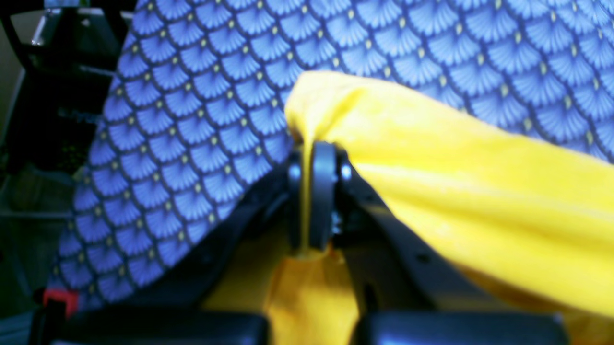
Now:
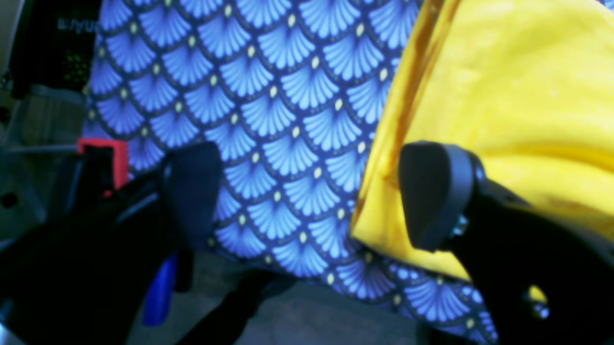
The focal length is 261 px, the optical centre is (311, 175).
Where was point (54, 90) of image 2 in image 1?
[46, 170]
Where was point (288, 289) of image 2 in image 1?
out of view
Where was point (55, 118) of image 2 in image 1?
[46, 183]
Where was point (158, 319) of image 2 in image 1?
out of view
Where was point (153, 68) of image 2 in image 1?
[106, 239]
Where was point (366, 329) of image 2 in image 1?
out of view
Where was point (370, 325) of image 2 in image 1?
out of view
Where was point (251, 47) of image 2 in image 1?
[179, 232]
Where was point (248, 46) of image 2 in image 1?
[176, 231]
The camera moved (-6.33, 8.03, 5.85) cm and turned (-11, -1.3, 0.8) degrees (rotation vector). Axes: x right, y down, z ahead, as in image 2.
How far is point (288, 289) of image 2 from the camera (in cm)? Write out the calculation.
In image 1: out of view, so can't triangulate
Depth by eye ≈ 101.8 cm
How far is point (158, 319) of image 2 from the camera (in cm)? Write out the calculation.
In image 1: out of view, so can't triangulate
Depth by eye ≈ 23.3 cm
